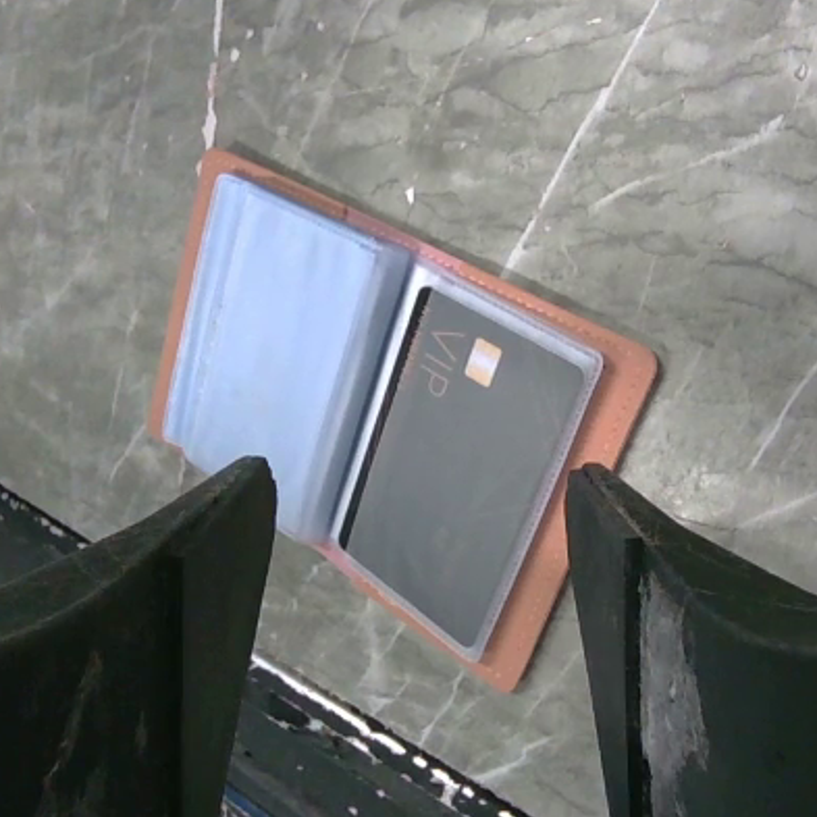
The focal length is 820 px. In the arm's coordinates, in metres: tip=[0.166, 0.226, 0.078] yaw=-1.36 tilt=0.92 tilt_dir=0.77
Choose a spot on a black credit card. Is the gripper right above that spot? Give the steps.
Black credit card: at (479, 414)
Spot straight below the gripper: (578, 419)
Offset right in the image ≈ -0.028 m
Offset up in the image ≈ -0.001 m
Image right, in the arm's axes = (cos(yaw), sin(yaw)) = (cos(-1.36), sin(-1.36)) = (0.209, -0.978)
Image up, in the arm's axes = (-sin(yaw), cos(yaw)) = (0.978, 0.209)
Move = offset right × image right + offset up × image up = -0.028 × (0.209, -0.978) + (-0.001) × (0.978, 0.209) = (-0.007, 0.027) m
Target = tip + move = (0.166, 0.226) + (-0.007, 0.027) = (0.159, 0.253) m
Distance to move = √((-0.007)² + 0.027²) = 0.028 m
Lined up (within 0.02 m)? 0.028 ≥ 0.02, so no
